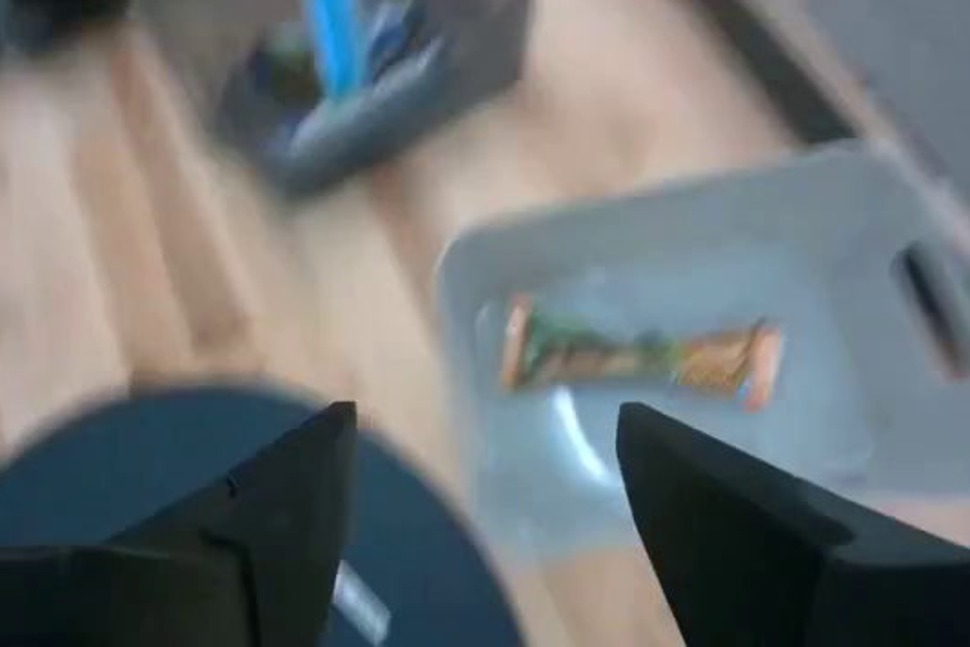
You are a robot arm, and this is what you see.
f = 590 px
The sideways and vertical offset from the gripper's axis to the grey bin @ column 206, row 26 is 15.2 centimetres to the left and 10.1 centimetres up.
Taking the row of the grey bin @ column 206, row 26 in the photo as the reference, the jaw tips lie below it.
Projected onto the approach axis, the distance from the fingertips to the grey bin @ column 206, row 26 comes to 30.6 centimetres.
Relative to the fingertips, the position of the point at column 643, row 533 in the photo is lower.
